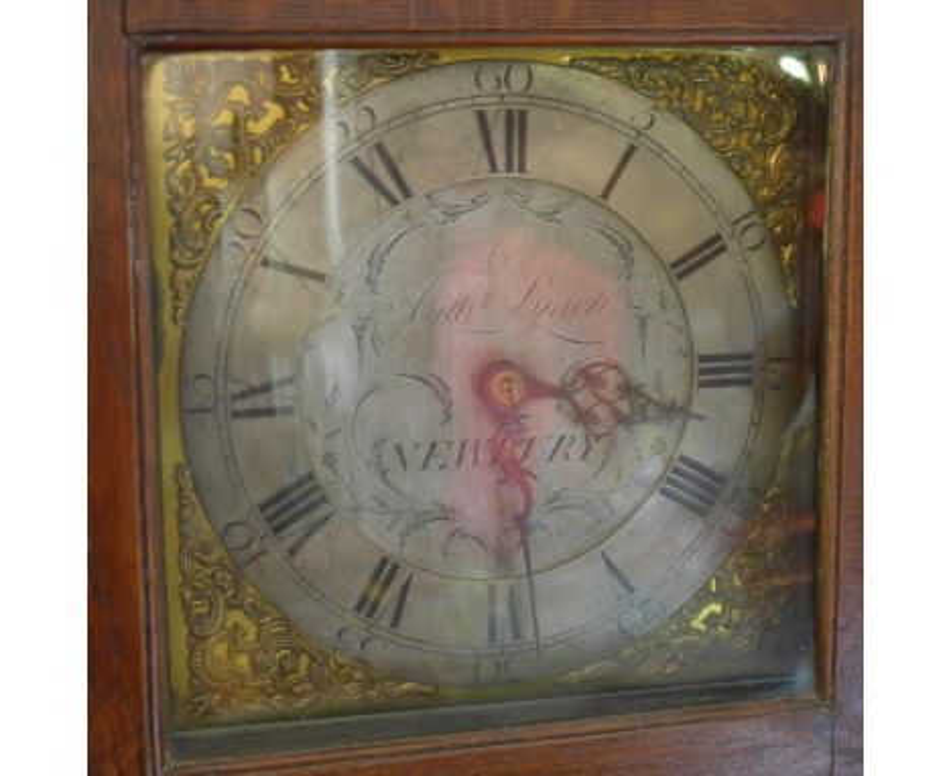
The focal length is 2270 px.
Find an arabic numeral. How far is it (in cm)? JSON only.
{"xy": [504, 78], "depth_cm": 93.1}
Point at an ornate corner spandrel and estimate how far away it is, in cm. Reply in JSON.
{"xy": [255, 640], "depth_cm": 93.3}
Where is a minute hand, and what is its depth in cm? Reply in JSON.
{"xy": [521, 516], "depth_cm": 95.6}
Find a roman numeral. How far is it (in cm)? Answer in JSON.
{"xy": [297, 512], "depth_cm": 93.2}
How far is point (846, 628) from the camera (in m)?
0.98
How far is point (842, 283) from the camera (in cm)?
96.2
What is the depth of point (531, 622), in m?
0.96
